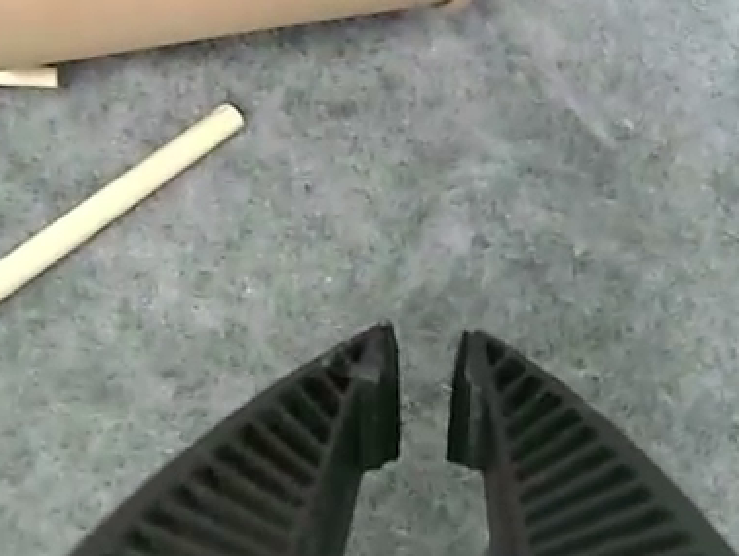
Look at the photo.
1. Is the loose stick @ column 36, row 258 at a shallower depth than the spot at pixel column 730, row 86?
Yes
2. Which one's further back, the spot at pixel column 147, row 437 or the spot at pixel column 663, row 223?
The spot at pixel column 663, row 223
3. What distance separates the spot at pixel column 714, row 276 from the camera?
About 18.5cm
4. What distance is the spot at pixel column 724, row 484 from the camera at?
About 17.3cm
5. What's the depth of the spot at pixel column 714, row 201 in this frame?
About 18.9cm
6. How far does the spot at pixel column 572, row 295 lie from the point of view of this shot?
About 17.8cm
